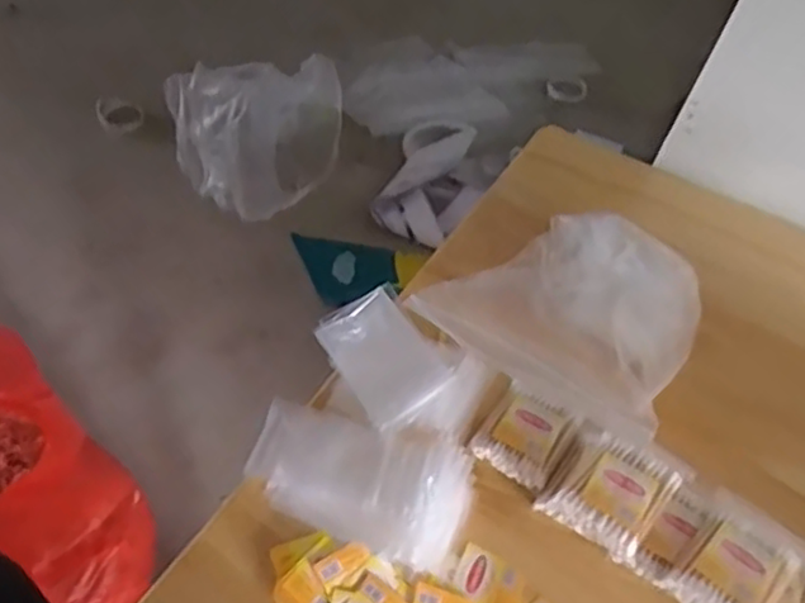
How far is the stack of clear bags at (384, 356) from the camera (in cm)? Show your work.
Endpoints: (352, 302), (422, 407)
True size ~ 9.7 cm
Size in the image = sqrt((422 - 352)**2 + (407 - 302)**2) = 126 px
Focal length ~ 790 px
Depth = focal length * true size / size in the image = 790 * 9.7 / 126 = 60.8 cm
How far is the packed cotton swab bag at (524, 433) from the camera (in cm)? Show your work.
Endpoints: (558, 406), (508, 478)
True size ~ 6.4 cm
Size in the image = sqrt((558 - 508)**2 + (478 - 406)**2) = 88 px
Depth = focal length * true size / size in the image = 790 * 6.4 / 88 = 57.5 cm
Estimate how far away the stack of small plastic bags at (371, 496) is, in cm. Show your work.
Endpoints: (260, 435), (466, 516)
True size ~ 15.6 cm
Size in the image = sqrt((466 - 260)**2 + (516 - 435)**2) = 221 px
Depth = focal length * true size / size in the image = 790 * 15.6 / 221 = 55.8 cm
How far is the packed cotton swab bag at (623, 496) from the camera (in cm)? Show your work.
Endpoints: (573, 443), (669, 505)
True size ~ 7.9 cm
Size in the image = sqrt((669 - 573)**2 + (505 - 443)**2) = 114 px
Depth = focal length * true size / size in the image = 790 * 7.9 / 114 = 54.7 cm
